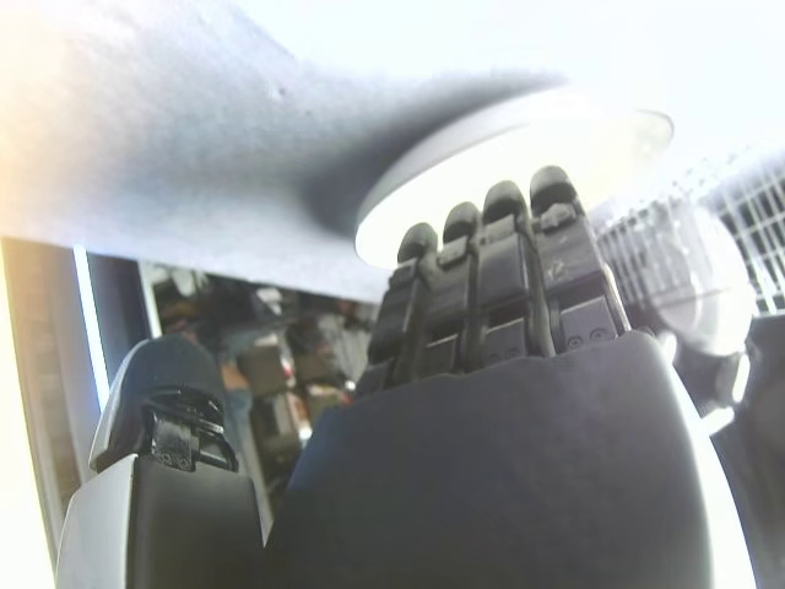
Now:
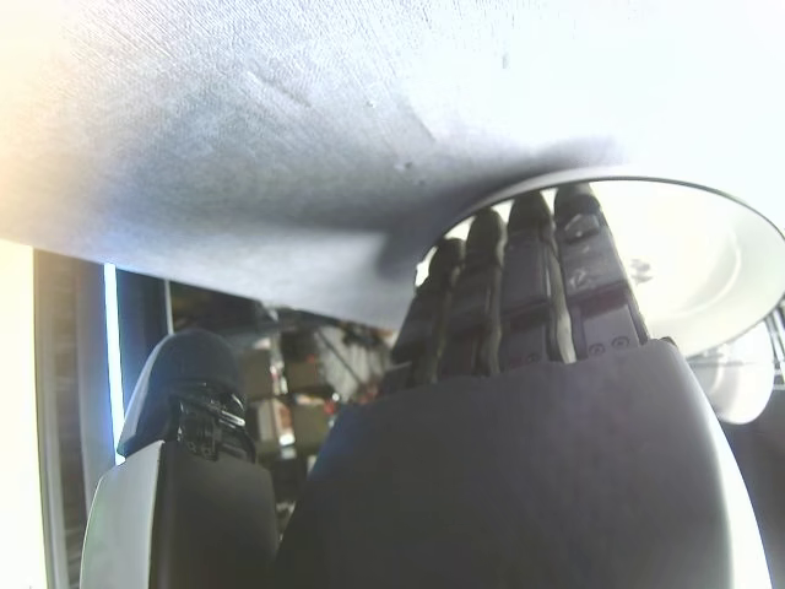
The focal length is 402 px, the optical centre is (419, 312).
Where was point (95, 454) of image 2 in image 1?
[87, 446]
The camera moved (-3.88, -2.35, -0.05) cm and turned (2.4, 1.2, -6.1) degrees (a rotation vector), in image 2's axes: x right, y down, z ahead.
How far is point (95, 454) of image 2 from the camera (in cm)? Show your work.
Match in image 1: (87, 446)
Lens distortion: small
With the camera's turn undone = (87, 446) rotated by (-2.4, -1.2, 6.1) degrees = (54, 430)
Shift in x = 54 - 95 = -41 px
Pixels from centre = 54 - 419 = -365 px
Depth = (focal length · move right - pixels from centre · move ahead) / shift = (402 · (-3.88) - (-365) · (-0.05)) / (-41) = (-1559.76 - 18.25) / (-41) = -1578.01 / (-41) = 38.5 cm
